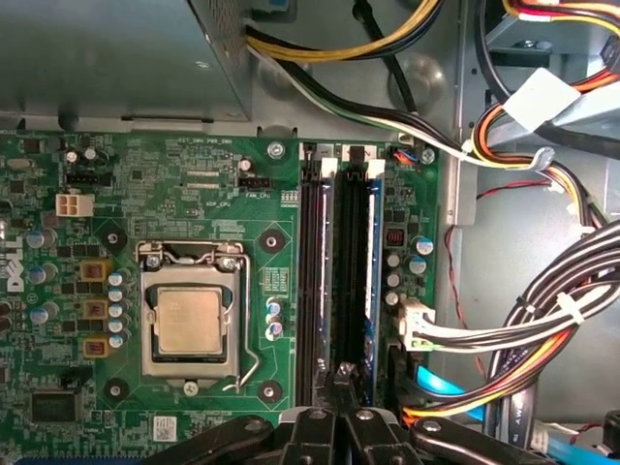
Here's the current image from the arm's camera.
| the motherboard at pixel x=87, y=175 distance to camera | 18 cm. |
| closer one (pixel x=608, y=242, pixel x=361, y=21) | Pixel x=608, y=242. |
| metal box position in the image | x=117, y=57 |
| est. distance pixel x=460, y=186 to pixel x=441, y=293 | 6 cm. |
